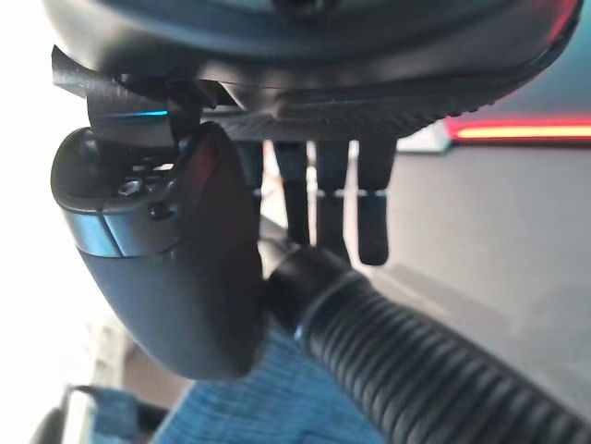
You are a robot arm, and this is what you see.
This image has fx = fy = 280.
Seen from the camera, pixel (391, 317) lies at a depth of 6.6 cm.
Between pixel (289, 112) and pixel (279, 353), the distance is 10.5 cm.
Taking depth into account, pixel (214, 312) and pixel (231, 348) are 1.7 cm apart.
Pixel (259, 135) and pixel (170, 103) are 3.6 cm apart.
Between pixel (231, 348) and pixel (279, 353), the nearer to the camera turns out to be pixel (231, 348).
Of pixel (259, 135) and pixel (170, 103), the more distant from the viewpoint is pixel (259, 135).
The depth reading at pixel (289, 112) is 5.9 cm.
